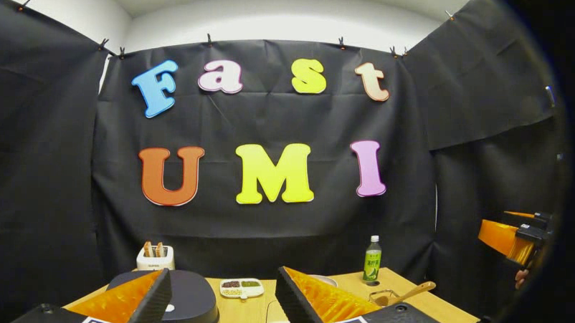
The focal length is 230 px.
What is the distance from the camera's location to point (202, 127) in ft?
3.27

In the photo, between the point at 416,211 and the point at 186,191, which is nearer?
the point at 186,191

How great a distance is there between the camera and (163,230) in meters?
0.85

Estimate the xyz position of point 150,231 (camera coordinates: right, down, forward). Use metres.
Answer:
(-0.592, 0.357, 0.832)

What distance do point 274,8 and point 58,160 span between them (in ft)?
6.38

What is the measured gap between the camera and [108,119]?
859mm

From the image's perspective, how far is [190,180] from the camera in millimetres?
930

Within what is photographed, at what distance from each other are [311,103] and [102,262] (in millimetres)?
1385

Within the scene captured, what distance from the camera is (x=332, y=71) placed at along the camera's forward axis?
1.18 metres

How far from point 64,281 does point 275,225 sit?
1.02 metres

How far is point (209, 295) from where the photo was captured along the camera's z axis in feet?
1.07

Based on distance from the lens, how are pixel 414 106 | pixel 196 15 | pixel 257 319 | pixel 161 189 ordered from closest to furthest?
pixel 257 319, pixel 161 189, pixel 414 106, pixel 196 15

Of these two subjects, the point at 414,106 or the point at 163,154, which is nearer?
the point at 163,154

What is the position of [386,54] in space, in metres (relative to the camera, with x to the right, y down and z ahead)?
(0.706, -0.796, 1.274)

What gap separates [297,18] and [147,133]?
4.836ft

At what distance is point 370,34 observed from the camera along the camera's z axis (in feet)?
4.72

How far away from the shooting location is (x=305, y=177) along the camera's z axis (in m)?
1.04

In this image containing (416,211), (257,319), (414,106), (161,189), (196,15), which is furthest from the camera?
(196,15)

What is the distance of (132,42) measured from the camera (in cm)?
135.9

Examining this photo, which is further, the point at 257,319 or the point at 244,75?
the point at 244,75

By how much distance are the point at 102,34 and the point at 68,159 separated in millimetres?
1430

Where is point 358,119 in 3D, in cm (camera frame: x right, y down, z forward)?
(37.2, -24.1, 112.7)

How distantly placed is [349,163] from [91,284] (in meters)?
1.41
